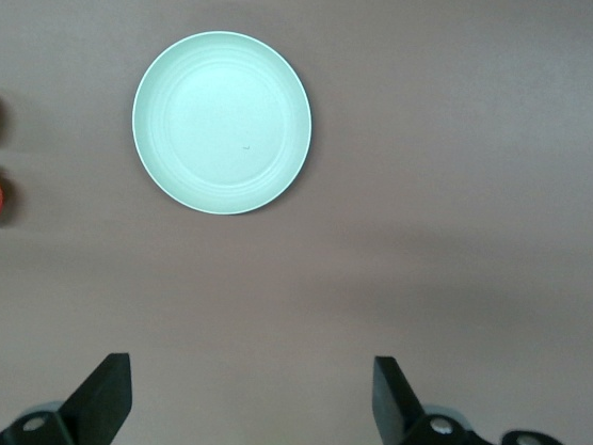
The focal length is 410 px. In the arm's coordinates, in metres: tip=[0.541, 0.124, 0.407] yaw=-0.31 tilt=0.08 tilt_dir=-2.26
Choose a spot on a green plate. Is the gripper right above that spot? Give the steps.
Green plate: at (222, 116)
Spot straight below the gripper: (281, 201)
Gap right in the picture ≈ -0.076 m
Gap up in the picture ≈ 0.114 m
Picture right, in the arm's axes = (cos(yaw), sin(yaw)) = (cos(-0.31), sin(-0.31)) = (0.952, -0.305)
Picture up, in the arm's axes = (-sin(yaw), cos(yaw)) = (0.305, 0.952)
Move = gap right × picture right + gap up × picture up = -0.076 × (0.952, -0.305) + 0.114 × (0.305, 0.952) = (-0.038, 0.132) m
Goal = tip + move = (0.541, 0.124) + (-0.038, 0.132) = (0.503, 0.256) m
Distance to move = √((-0.038)² + 0.132²) = 0.137 m
Lined up (within 0.02 m)? 0.137 ≥ 0.02, so no
